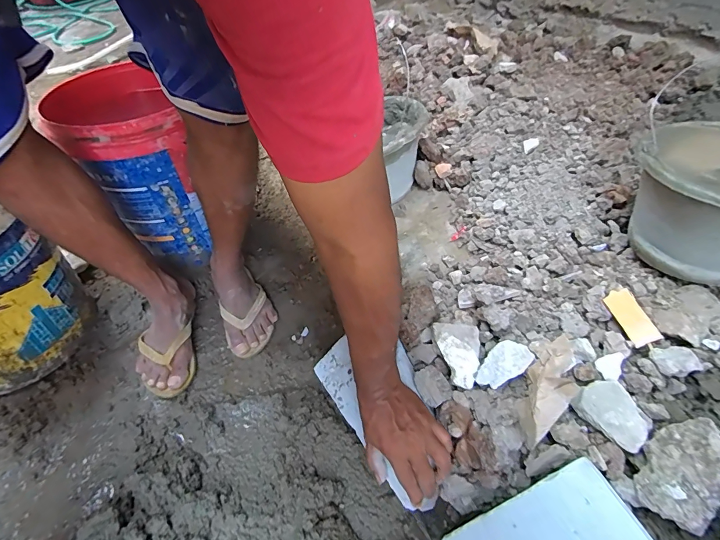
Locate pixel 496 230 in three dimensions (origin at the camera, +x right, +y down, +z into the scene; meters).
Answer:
(0.242, -0.071, 0.671)

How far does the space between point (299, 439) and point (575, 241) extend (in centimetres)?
53.7

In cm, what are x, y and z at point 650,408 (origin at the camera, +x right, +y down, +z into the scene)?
(34.9, 16.7, 46.2)

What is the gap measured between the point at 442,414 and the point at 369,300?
252 mm

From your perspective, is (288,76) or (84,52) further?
(84,52)

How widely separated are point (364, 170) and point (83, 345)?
0.73m

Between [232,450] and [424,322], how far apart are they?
0.36m

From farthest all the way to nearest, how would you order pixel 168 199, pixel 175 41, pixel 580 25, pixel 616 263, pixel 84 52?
pixel 84 52 → pixel 580 25 → pixel 168 199 → pixel 616 263 → pixel 175 41

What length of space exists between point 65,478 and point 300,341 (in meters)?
0.42

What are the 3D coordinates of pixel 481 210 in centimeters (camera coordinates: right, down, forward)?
(22.4, -11.0, 70.1)

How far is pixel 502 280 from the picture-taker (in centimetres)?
58.5

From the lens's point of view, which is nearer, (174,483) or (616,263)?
(174,483)

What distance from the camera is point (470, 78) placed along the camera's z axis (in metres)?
1.02

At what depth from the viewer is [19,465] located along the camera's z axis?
0.58 meters

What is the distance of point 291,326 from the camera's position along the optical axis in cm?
75.3

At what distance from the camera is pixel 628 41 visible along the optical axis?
3.947 ft

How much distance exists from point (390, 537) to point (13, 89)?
70.8cm

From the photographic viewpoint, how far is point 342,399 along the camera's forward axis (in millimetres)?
574

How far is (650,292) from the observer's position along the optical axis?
547 mm

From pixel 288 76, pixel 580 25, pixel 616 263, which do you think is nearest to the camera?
pixel 288 76

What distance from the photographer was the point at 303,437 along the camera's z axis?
21.78 inches

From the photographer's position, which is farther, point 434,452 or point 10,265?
point 10,265

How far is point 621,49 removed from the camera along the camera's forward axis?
118.3cm
